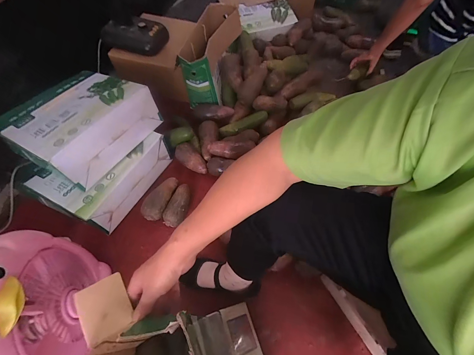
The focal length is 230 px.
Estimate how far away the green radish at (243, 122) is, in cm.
92.7
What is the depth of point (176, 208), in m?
0.748
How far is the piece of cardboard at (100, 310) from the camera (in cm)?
32.4
